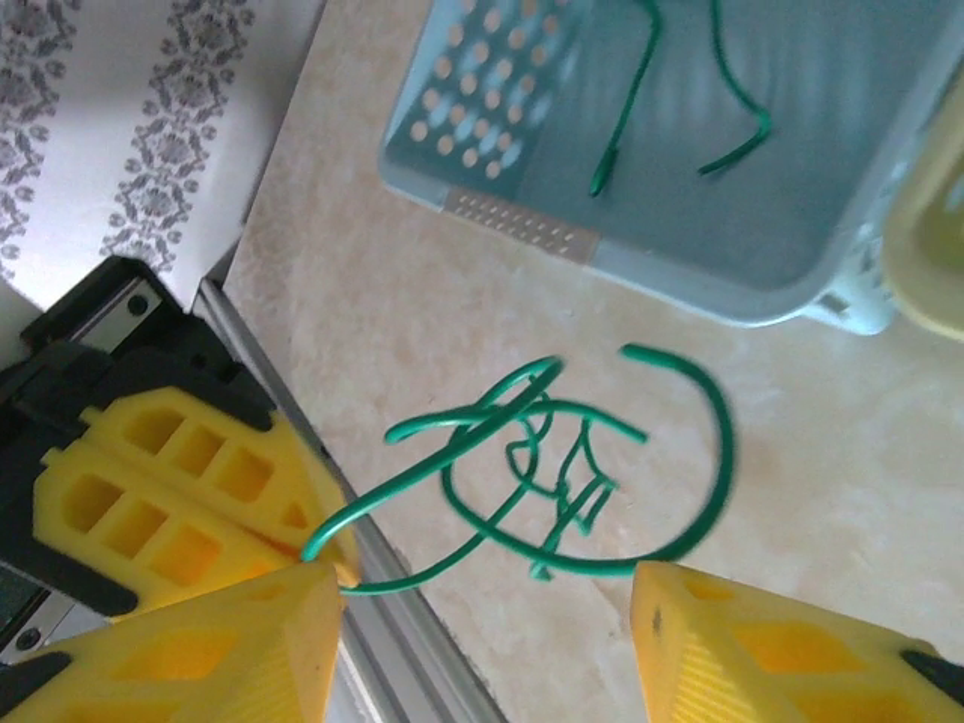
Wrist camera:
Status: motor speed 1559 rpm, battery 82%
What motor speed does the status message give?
1559 rpm
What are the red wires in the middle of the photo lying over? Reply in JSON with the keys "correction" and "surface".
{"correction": "The wires are green, not red.", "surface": "a beige mottled surface"}
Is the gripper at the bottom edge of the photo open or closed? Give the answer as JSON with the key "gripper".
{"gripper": "open"}
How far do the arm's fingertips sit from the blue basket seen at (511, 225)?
13.5 cm
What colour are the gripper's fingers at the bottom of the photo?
The gripper's fingers are yellow.
